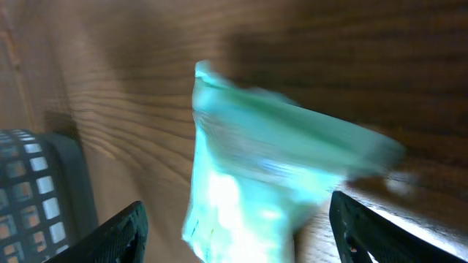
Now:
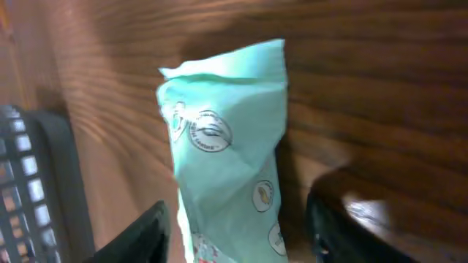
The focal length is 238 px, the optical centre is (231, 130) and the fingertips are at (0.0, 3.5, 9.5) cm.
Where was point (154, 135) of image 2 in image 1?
[166, 147]
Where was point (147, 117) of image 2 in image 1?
[158, 132]
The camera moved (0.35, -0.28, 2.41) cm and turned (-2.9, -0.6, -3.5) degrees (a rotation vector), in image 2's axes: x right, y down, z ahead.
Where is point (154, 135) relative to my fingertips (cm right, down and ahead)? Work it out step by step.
Match in image 1: (166, 147)
Lens distortion: small
With the camera's turn undone = (166, 147) rotated by (2.9, 0.6, 3.5) degrees = (168, 131)
Disparity in x = 168 - 154 = 14 px
Pixels from centre = 168 - 231 = -63 px
Depth = (focal length * move right - pixels from centre * move ahead) / disparity = (238 * 0.35 - (-63) * 2.41) / 14 = (83.3 - (-151.83)) / 14 = 235.13 / 14 = 16.8 cm
Right of the camera = (x - centre x) * depth / focal length = (154 - 231) * 16.8 / 238 = -5.4 cm
Down from the camera = (y - centre y) * depth / focal length = (135 - 130) * 16.8 / 238 = 0.4 cm
From the fingertips = (right, down, depth) - fingertips = (-5.4, 0.4, 16.8) - (0.0, 3.5, 9.5) = (-5.4, -3.1, 7.3) cm
Would closing now pinch that exact spot? no
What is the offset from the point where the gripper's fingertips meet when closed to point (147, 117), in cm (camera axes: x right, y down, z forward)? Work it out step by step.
Match in image 1: (158, 132)
Lens distortion: small
With the camera's turn undone = (158, 132) rotated by (2.9, 0.6, 3.5) degrees = (161, 116)
Disparity in x = 161 - 147 = 14 px
Pixels from centre = 161 - 231 = -70 px
Depth = (focal length * move right - pixels from centre * move ahead) / disparity = (238 * 0.35 - (-70) * 2.41) / 14 = (83.3 - (-168.7)) / 14 = 252 / 14 = 18.0 cm
Right of the camera = (x - centre x) * depth / focal length = (147 - 231) * 18.0 / 238 = -6.4 cm
Down from the camera = (y - centre y) * depth / focal length = (117 - 130) * 18.0 / 238 = -1.0 cm
From the fingertips = (right, down, depth) - fingertips = (-6.4, -1.0, 18.0) - (0.0, 3.5, 9.5) = (-6.4, -4.5, 8.5) cm
Would closing now pinch that exact spot? no
